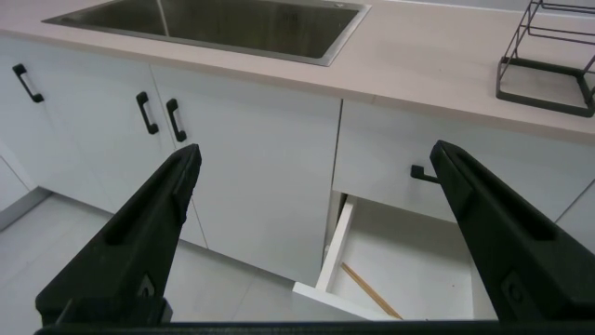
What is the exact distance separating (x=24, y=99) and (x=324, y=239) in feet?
2.906

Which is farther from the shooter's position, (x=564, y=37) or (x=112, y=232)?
(x=564, y=37)

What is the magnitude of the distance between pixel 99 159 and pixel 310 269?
0.682 m

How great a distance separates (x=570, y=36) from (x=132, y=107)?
1.012 m

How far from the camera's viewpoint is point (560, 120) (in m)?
0.405

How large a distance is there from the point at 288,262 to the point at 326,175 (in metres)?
0.363

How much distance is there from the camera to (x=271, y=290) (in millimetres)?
949

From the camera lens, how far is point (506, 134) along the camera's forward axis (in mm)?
433

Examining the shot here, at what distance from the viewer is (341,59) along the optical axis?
54.6 cm

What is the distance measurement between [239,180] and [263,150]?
12.4 cm

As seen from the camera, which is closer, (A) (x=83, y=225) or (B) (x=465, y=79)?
(B) (x=465, y=79)

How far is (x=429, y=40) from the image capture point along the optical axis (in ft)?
2.081

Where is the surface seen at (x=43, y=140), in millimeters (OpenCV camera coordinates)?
(-772, -96, 912)

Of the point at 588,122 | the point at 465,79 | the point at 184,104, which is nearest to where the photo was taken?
the point at 588,122

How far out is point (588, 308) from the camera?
0.064m

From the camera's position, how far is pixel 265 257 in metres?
0.873

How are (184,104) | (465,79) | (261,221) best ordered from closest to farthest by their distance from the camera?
(465,79) → (184,104) → (261,221)

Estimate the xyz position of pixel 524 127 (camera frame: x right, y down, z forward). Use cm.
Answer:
(30.9, -6.1, 40.3)

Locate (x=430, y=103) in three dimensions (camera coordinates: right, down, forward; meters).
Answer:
(0.192, -0.098, 0.428)

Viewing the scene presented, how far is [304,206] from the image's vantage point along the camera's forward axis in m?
0.679

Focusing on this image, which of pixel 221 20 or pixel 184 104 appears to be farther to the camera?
pixel 221 20

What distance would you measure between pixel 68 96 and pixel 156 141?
0.833 feet

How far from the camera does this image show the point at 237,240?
871 millimetres
